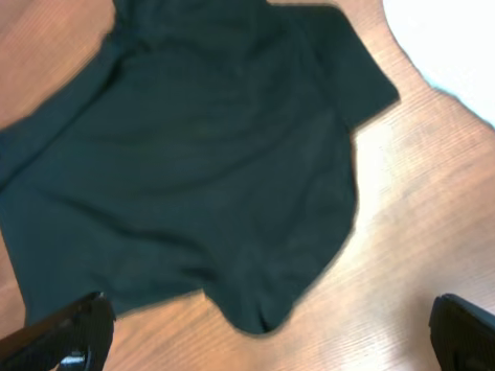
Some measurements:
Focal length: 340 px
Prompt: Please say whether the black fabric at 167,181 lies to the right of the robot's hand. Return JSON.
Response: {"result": false}

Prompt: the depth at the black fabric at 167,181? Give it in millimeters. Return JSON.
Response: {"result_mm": 457}

